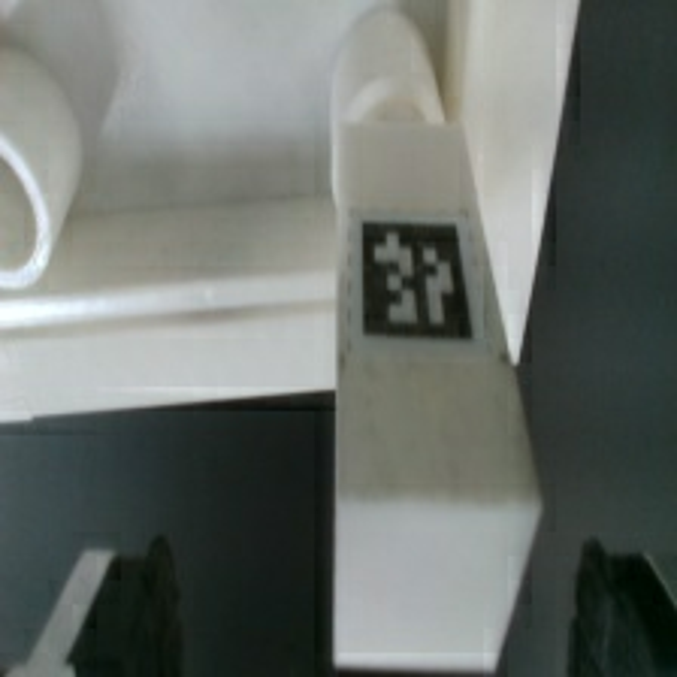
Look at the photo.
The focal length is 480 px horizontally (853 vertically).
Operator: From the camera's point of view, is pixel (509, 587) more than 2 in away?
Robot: Yes
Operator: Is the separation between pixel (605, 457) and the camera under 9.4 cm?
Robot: No
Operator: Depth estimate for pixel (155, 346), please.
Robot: Maybe 16.0 cm.
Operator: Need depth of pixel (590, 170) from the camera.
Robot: It's about 17.2 cm away.
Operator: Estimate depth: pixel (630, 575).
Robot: Maybe 7.5 cm.
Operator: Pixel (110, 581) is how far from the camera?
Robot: The camera is 7.5 cm from pixel (110, 581).
